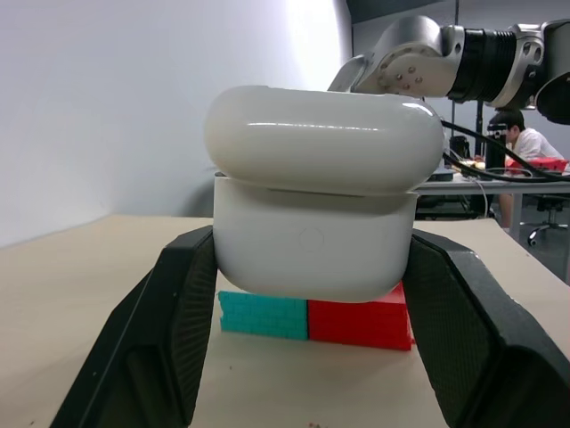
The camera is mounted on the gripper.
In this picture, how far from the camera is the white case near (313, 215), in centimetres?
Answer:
8.2 centimetres
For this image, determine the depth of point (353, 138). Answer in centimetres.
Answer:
7.0 centimetres
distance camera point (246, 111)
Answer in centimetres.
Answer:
7.4 centimetres
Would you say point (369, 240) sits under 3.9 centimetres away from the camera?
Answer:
no
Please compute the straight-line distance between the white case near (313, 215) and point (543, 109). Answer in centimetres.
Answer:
29.5 centimetres
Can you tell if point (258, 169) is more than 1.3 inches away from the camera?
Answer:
yes
